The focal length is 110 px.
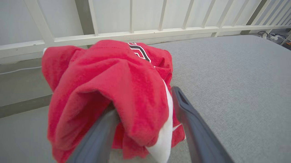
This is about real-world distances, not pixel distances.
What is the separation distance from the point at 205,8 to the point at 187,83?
0.874 metres

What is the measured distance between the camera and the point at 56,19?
538 millimetres

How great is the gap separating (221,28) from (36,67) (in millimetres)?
1331

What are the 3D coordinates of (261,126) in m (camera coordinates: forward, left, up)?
(0.177, -0.197, -0.078)

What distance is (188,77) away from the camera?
0.229 m

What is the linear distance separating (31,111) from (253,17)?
1.923 m

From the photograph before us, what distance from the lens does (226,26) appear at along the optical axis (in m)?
0.987

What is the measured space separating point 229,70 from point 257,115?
11.7 cm

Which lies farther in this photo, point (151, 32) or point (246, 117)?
point (151, 32)

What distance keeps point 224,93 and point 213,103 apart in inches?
1.66

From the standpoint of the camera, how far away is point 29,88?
472mm

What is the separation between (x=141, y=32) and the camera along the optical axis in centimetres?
65.6

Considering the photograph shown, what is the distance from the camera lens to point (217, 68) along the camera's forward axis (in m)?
0.263

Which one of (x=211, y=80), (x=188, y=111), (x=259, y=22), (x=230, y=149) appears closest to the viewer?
(x=188, y=111)

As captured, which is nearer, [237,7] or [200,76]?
[200,76]

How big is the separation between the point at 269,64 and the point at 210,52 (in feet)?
0.635

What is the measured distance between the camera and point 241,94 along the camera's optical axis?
8.48 inches

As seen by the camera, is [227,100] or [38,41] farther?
[38,41]

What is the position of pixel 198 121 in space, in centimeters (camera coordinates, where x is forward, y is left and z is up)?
(7.0, -3.4, -2.6)

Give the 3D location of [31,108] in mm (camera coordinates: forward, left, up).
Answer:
(482, 513, -126)

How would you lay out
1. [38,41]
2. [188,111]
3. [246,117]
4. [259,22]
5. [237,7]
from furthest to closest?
[259,22]
[237,7]
[38,41]
[246,117]
[188,111]

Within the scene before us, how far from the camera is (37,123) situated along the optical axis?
44.5 cm

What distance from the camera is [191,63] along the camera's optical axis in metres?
0.262
